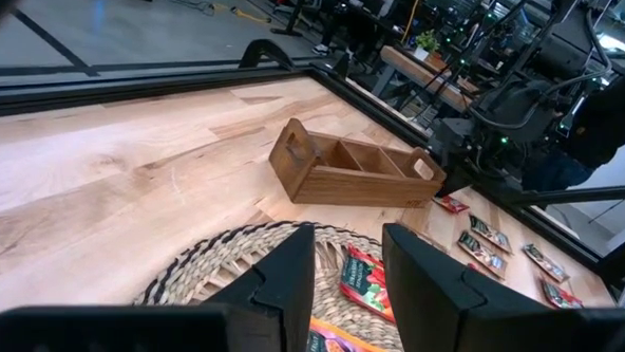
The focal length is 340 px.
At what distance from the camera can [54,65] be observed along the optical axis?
72.28 inches

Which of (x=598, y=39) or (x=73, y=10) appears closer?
(x=598, y=39)

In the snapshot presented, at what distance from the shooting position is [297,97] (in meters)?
0.64

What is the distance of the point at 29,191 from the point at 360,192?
12.33 inches

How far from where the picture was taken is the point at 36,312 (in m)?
0.04

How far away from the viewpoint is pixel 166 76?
42.8 centimetres

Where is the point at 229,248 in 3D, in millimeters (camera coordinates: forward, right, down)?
(278, -67, 59)

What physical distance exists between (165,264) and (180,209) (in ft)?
0.19

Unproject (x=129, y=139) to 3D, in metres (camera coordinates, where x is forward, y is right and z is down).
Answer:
(0.331, -0.176, -0.035)

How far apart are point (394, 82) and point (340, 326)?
6.643 feet

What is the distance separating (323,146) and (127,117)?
0.22 m

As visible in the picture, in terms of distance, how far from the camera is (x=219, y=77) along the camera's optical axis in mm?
505

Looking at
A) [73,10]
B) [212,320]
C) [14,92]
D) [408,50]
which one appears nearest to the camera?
[212,320]

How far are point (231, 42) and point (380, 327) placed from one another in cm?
360.5

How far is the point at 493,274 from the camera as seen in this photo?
46.0 cm

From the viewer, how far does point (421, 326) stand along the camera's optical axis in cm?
7.5

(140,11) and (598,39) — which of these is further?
(140,11)

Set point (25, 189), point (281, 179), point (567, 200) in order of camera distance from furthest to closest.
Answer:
point (567, 200) → point (281, 179) → point (25, 189)

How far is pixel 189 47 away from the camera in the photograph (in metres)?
2.89

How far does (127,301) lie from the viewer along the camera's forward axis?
212 millimetres

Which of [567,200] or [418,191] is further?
[567,200]

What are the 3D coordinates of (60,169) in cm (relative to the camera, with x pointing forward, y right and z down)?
(26.7, -19.5, -0.5)

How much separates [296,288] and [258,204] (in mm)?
280
